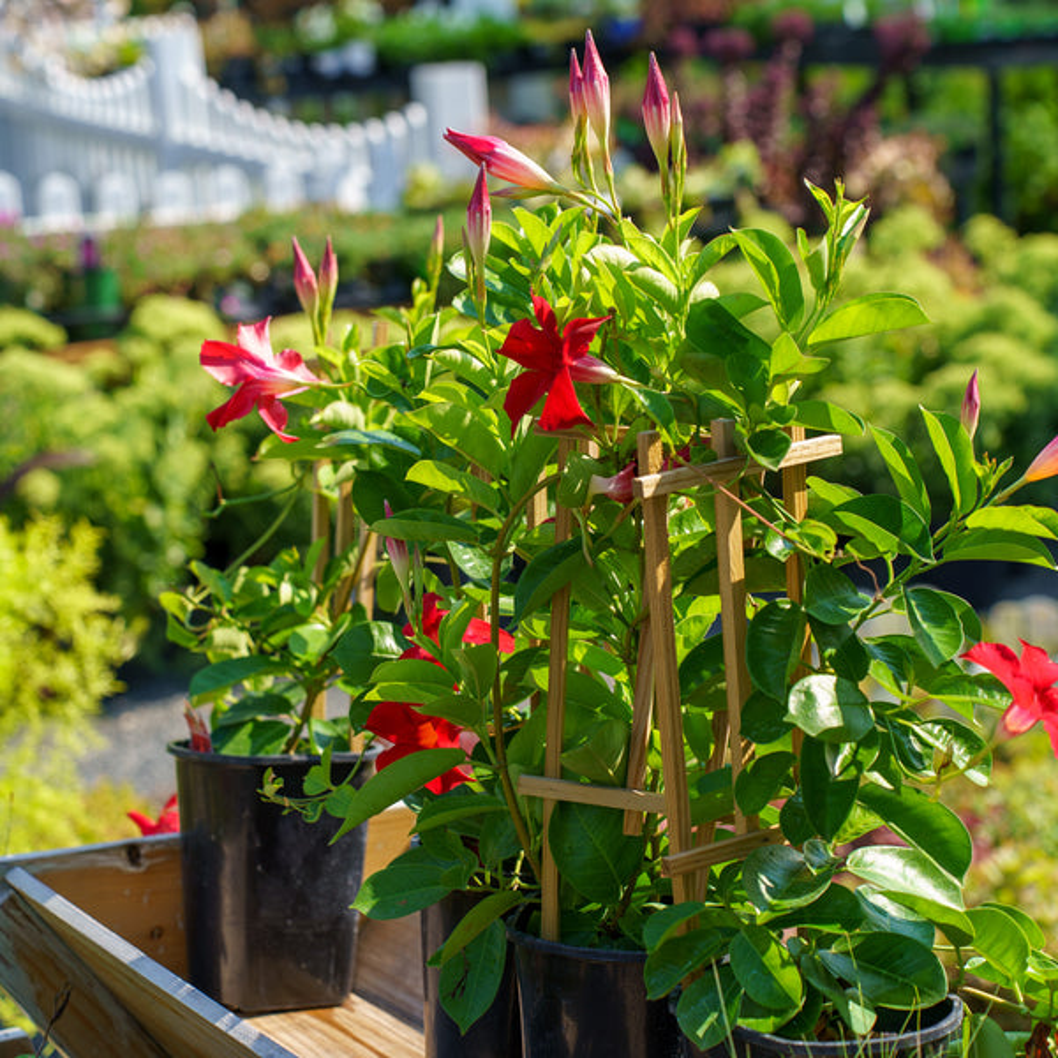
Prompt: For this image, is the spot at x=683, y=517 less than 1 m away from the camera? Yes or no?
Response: no

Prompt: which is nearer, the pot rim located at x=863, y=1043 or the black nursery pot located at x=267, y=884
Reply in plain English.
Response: Checking the pot rim located at x=863, y=1043 against the black nursery pot located at x=267, y=884, the one with less depth is the pot rim.

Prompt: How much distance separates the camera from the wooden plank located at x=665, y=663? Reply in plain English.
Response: The range from the camera to the wooden plank located at x=665, y=663 is 1.44 m.

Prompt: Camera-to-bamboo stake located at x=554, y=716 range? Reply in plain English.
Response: Measured from the camera, the bamboo stake located at x=554, y=716 is 1.51 m away.

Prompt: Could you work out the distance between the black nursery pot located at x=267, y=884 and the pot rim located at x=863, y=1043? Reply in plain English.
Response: The actual distance between the black nursery pot located at x=267, y=884 and the pot rim located at x=863, y=1043 is close to 0.71 m.

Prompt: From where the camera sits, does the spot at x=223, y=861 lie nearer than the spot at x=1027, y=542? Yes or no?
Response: no

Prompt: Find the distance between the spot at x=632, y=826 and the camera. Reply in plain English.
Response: Measured from the camera, the spot at x=632, y=826 is 1.52 m away.

